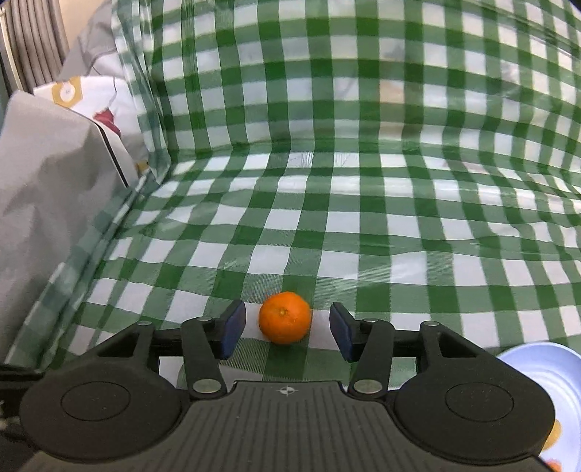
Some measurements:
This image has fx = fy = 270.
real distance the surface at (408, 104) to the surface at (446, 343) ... 13.3 in
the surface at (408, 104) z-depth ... 12.3 in
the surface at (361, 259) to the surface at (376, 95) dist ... 9.0 in
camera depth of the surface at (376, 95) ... 12.5 in
